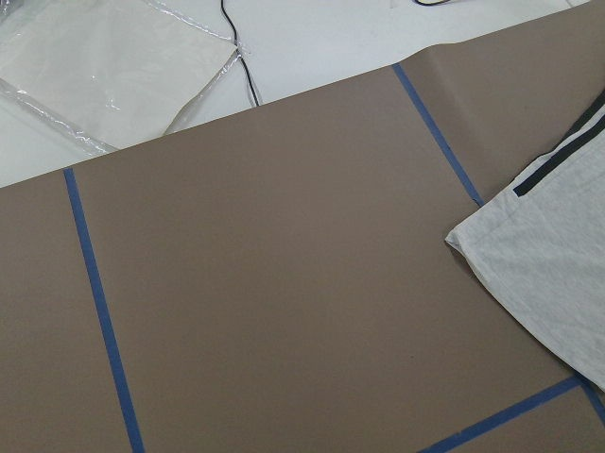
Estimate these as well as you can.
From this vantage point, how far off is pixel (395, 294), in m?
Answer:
It's about 0.44m away.
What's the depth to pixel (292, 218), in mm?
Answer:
Roughly 468mm from the viewpoint.
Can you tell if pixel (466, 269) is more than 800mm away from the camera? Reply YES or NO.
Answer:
NO
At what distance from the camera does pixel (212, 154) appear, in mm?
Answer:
Approximately 492mm.
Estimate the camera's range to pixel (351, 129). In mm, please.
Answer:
About 510mm from the camera.
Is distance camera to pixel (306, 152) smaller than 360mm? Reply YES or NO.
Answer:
NO
